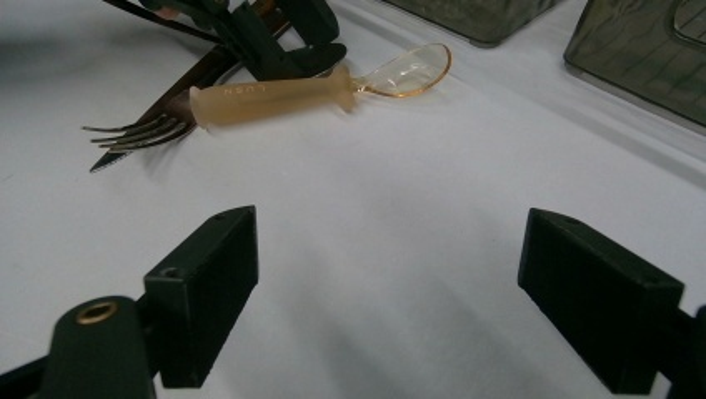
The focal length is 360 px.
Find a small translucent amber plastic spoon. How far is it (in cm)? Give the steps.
Pixel: (227, 103)
Endpoints: (194, 114), (447, 66)
Apparent size = √((447 - 194)² + (114 - 66)²) = 258 px
Physical size ≈ 13.4 cm
Depth = focal length · physical size / apparent size = 360 · 13.4 / 258 = 18.7 cm
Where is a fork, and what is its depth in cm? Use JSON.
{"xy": [165, 123], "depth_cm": 18.3}
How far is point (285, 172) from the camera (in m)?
0.163
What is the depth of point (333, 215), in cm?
14.7
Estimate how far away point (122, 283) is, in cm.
13.6
